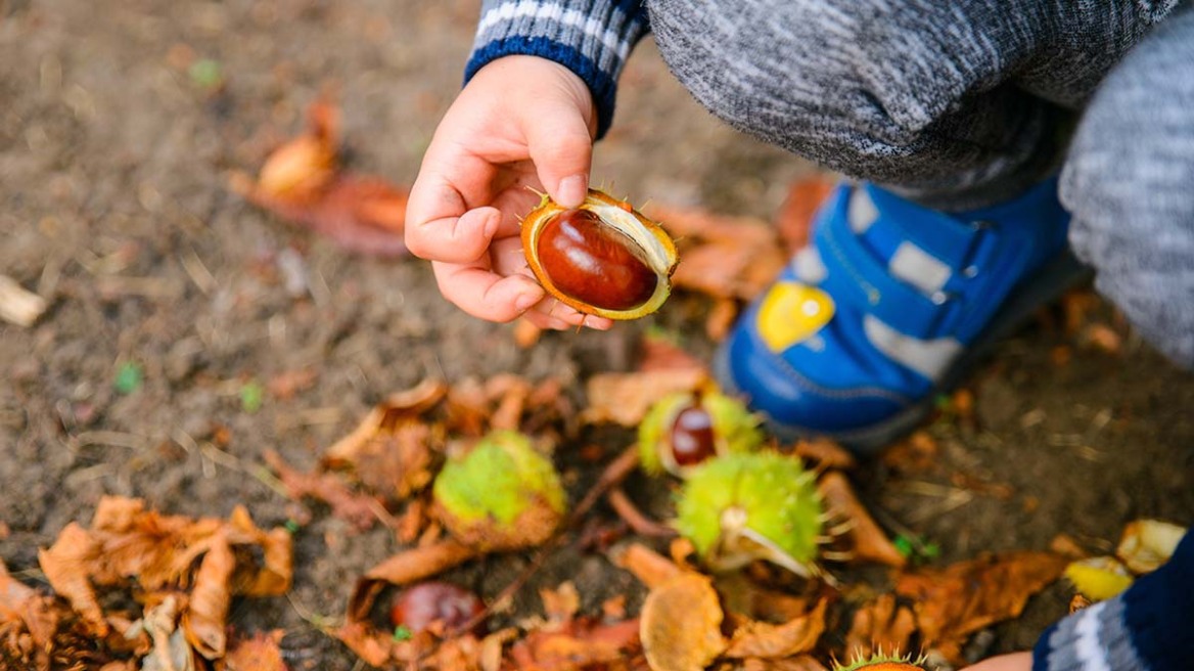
How much distance separates the camera from the blue sneaker?
A: 0.283 m B: 0.171 m C: 0.469 m D: 0.104 m
C: 0.469 m
Estimate the distance between the camera and the dry brown leaf at 328,191.
A: 0.567 m B: 0.797 m
A: 0.567 m
Say the depth of the spot at 646,274.
A: 0.660 m B: 0.391 m C: 0.231 m
B: 0.391 m
From the camera, how far is the curled dry leaf at 168,562?
A: 3.323 m B: 0.830 m C: 0.414 m D: 1.660 m
C: 0.414 m
closer to camera: the spot at 934,89 or the spiky green husk at 754,503?
A: the spiky green husk at 754,503 B: the spot at 934,89
B: the spot at 934,89
I need the actual distance from the curled dry leaf at 168,562 to the dry brown leaf at 328,191, not the on-screen one.
A: 0.202 m B: 0.104 m
A: 0.202 m
The chestnut in open husk at 599,256 vs the spot at 723,304, which is nearer the lens?
A: the spot at 723,304 B: the chestnut in open husk at 599,256
B: the chestnut in open husk at 599,256
From the spiky green husk at 754,503, how far is the chestnut in open husk at 599,256?
A: 0.051 m B: 0.096 m
B: 0.096 m
